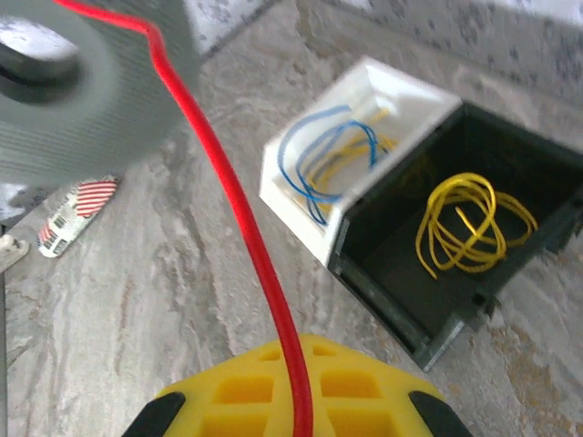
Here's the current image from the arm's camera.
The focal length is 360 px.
Q1. am i right that the surface at (520,60) is further from camera than the yellow coil located at (473,218)
A1. Yep.

Q2. am i right that the surface at (103,298) is further from camera than the blue coil located at (323,150)
A2. Yep.

Q3. am i right that the surface at (519,121) is further from camera than the surface at (47,361)
A3. Nope.

Q4. am i right that the surface at (404,90) is further from camera than the surface at (145,165)
A4. Nope.

Q5. Depth of the surface at (334,120) from the viewer? (in m) Leave out the unit.
A5. 0.383

